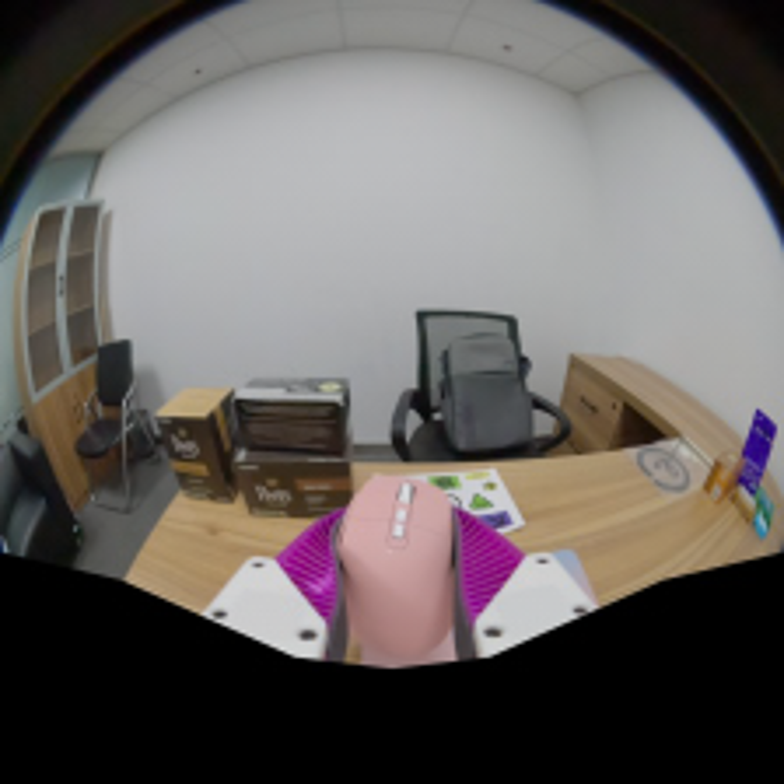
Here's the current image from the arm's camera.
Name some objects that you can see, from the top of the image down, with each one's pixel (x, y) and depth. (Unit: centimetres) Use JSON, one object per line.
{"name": "gray backpack", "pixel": [484, 400], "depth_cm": 103.3}
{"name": "wooden cabinet", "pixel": [600, 414], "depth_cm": 100.9}
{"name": "black chair", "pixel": [414, 418], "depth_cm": 174.6}
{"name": "brown cardboard box", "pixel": [194, 425], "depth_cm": 33.0}
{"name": "brown cardboard box", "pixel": [274, 484], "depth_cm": 35.0}

